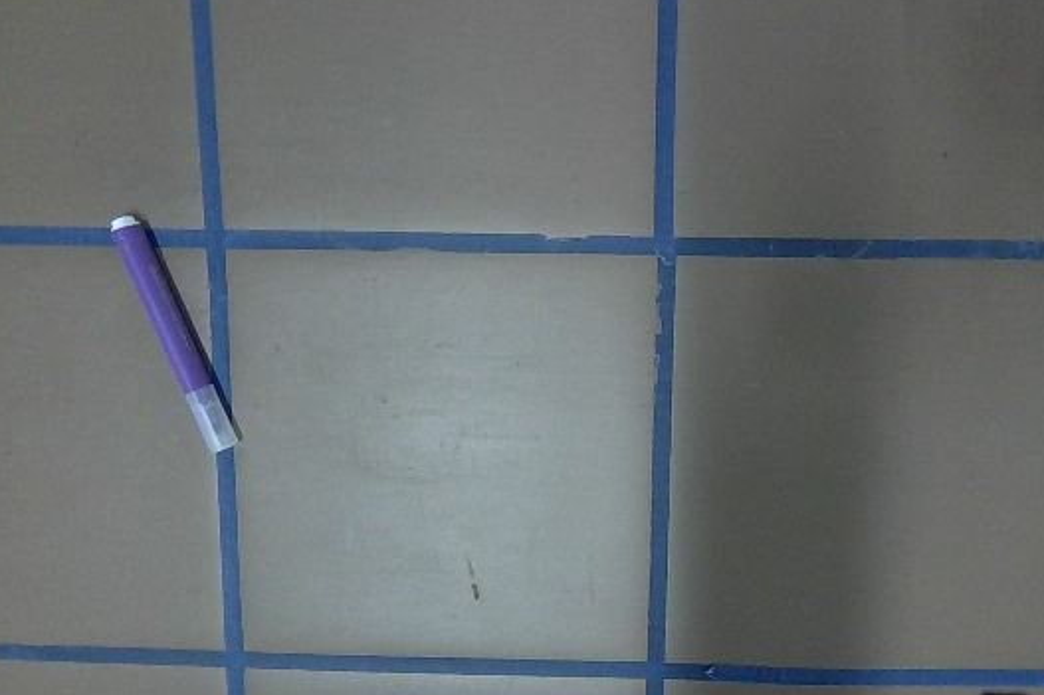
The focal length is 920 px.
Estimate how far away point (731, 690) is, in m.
0.527
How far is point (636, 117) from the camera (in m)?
0.479
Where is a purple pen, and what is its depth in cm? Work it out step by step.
Location: (175, 333)
Edges: (123, 216), (227, 449)
Span in pixels = sqrt((227 - 123)^2 + (449 - 216)^2) = 255 px
True span: about 13.6 cm
Depth = focal length * true span / span in pixels = 920 * 13.6 / 255 = 49.1 cm
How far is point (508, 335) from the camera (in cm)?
49.9
